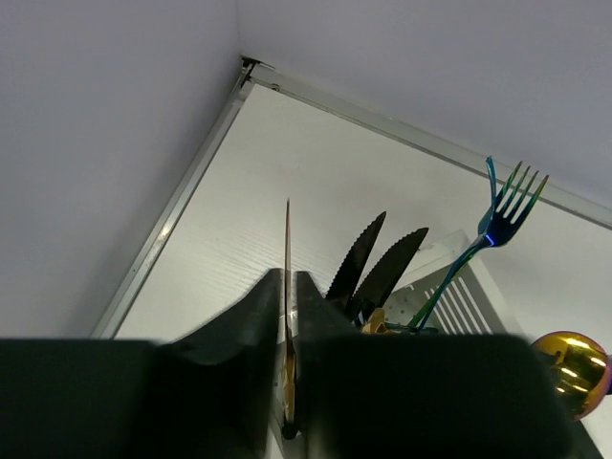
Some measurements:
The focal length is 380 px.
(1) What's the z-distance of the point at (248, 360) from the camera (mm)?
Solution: 69 millimeters.
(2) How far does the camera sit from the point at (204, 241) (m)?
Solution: 0.382 meters from the camera.
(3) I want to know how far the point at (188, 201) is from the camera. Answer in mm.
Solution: It's 400 millimeters away.
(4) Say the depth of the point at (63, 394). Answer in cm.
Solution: 3.0 centimeters or so.
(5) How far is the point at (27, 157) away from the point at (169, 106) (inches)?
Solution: Close to 6.2 inches.
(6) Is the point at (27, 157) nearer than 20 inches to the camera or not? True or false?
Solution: true
